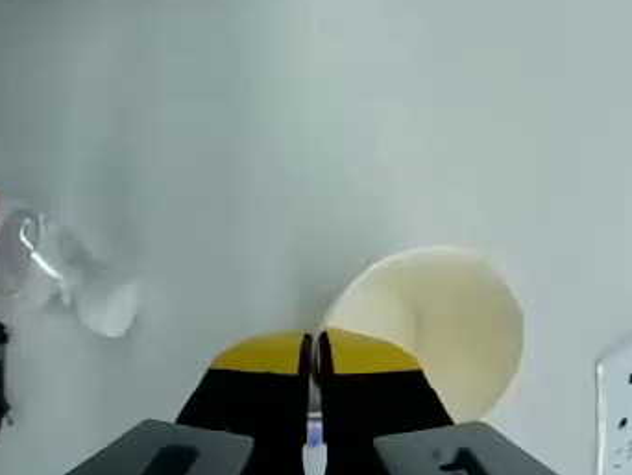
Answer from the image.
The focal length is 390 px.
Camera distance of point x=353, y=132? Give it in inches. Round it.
Around 9 in
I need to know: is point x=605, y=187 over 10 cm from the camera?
Yes
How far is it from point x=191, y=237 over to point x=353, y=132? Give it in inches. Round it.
Around 4 in
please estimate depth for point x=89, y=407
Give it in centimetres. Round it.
Around 17 cm
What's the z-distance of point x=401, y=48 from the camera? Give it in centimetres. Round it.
Around 23 cm
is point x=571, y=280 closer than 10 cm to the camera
No
